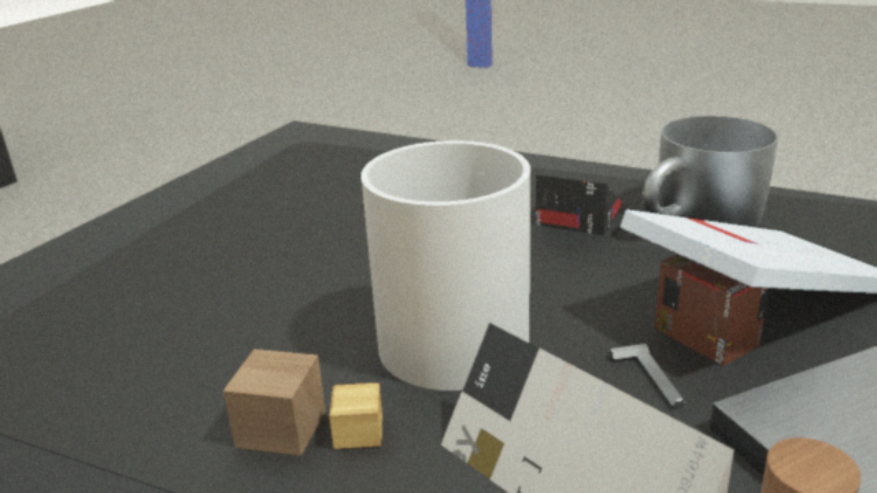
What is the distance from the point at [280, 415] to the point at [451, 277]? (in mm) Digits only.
103

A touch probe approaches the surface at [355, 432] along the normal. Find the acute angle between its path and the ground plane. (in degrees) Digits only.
0

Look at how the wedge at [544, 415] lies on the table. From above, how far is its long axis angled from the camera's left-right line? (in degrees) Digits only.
48

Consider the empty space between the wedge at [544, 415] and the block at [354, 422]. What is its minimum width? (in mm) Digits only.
29

